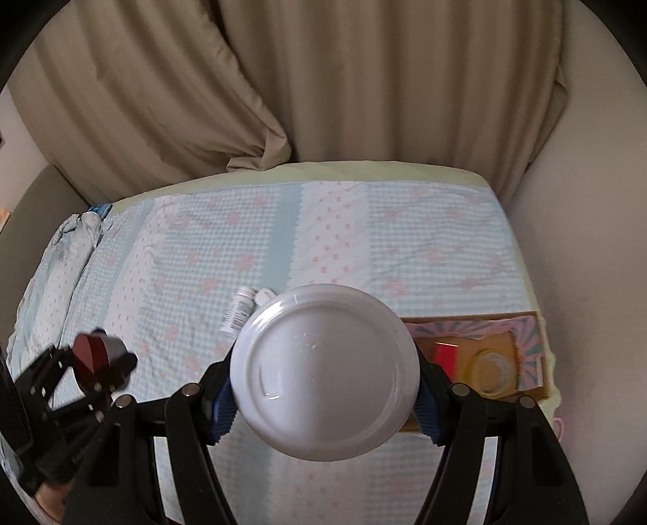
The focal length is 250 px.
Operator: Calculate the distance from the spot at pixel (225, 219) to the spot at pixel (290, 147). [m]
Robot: 0.332 metres
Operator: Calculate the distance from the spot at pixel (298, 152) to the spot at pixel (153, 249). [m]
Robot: 0.571 metres
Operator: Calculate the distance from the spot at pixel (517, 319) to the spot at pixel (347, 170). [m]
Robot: 0.600 metres
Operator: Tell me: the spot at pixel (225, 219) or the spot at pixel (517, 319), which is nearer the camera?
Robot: The spot at pixel (517, 319)
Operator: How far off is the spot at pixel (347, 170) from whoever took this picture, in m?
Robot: 0.699 metres
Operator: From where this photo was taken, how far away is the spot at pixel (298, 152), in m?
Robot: 0.759 metres
